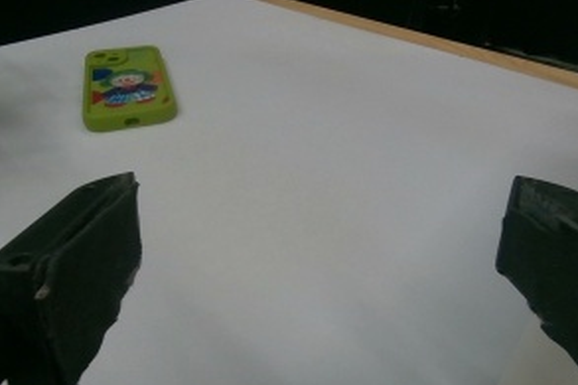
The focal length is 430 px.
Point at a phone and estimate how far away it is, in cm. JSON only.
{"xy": [129, 93], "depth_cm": 37.4}
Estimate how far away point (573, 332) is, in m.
0.071
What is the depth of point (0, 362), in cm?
6.2
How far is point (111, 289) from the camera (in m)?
0.077
